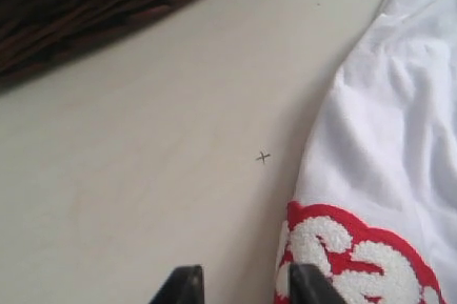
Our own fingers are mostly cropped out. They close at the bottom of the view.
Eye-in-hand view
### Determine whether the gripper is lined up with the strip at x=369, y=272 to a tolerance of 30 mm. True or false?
False.

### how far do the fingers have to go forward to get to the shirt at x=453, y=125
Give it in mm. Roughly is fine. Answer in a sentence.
The along-axis distance from the fingertips to the shirt at x=453, y=125 works out to 191 mm.

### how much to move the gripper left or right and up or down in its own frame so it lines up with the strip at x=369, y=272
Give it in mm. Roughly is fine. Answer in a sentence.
To center the strip at x=369, y=272 on the tool axis, the gripper moves 56 mm right and 55 mm down.

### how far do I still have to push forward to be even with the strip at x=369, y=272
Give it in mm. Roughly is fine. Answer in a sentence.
Along the gripper's pointing direction, the strip at x=369, y=272 lies ahead of the fingertips by 100 mm.

